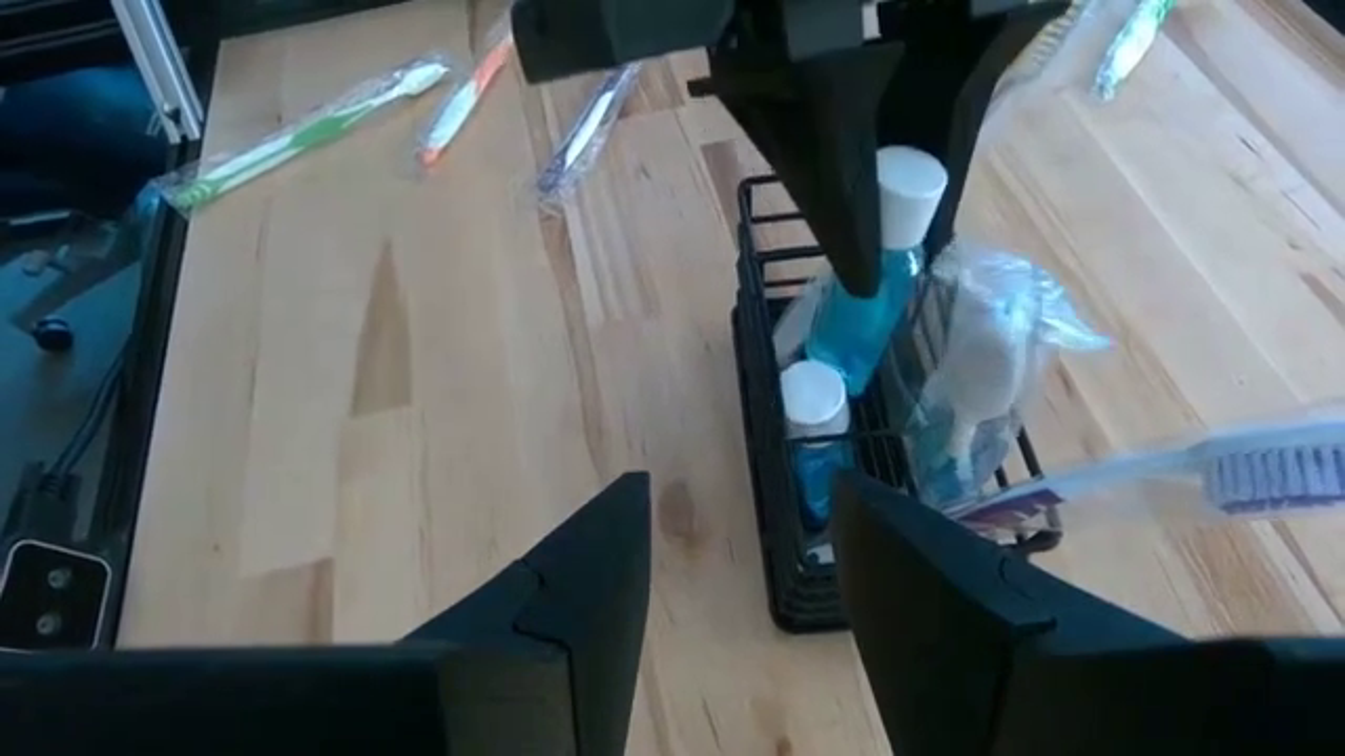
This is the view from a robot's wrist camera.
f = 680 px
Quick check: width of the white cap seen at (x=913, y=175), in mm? approx. 16 mm
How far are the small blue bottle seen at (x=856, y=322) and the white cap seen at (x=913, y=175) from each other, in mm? approx. 48 mm
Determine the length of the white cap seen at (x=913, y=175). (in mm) approx. 28 mm
